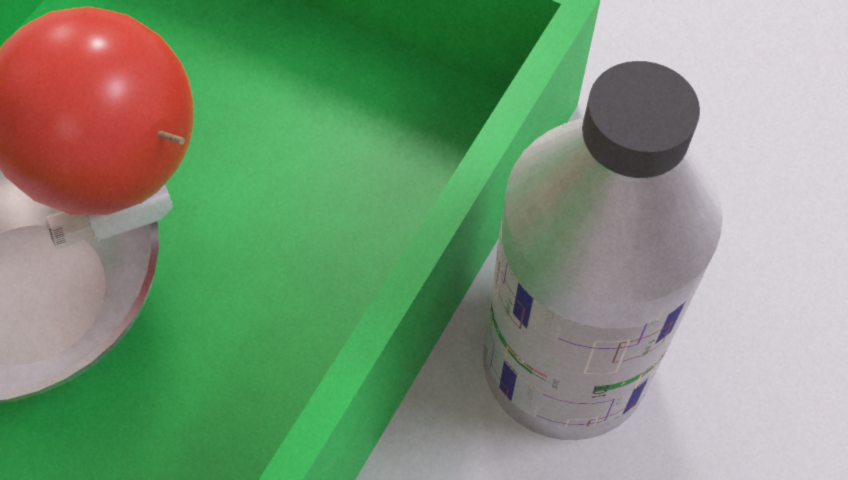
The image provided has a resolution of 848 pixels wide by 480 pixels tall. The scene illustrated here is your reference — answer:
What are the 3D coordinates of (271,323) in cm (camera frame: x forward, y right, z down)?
(46.3, -6.2, 3.4)

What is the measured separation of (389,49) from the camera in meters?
0.531

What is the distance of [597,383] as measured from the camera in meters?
0.391

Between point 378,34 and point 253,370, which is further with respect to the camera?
point 378,34

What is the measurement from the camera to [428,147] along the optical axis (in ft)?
1.657

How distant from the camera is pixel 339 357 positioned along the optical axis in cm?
37.8

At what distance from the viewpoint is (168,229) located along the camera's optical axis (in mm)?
484

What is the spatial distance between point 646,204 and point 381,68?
0.232 m

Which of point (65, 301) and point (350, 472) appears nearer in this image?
point (350, 472)

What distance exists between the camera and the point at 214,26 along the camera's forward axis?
1.761ft

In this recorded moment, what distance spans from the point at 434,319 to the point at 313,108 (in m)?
0.130

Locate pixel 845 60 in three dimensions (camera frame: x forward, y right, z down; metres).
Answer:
(0.535, 0.198, -0.084)

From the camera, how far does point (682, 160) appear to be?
324 millimetres

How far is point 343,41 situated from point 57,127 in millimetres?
188

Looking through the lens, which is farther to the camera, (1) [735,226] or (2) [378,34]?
(2) [378,34]

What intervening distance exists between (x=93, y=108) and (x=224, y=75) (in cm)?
15.3

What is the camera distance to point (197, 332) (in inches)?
18.13
